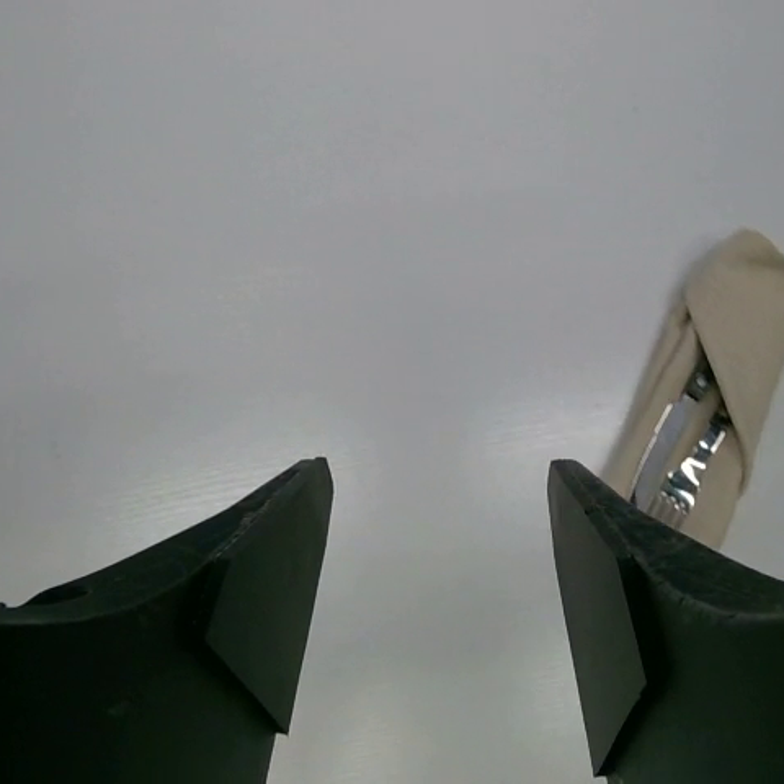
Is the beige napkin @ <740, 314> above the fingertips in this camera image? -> yes
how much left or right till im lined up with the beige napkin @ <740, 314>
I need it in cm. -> right by 20.4
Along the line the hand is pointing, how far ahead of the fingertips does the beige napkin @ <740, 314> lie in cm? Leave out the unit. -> 25.1
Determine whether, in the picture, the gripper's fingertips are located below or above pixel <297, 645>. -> above
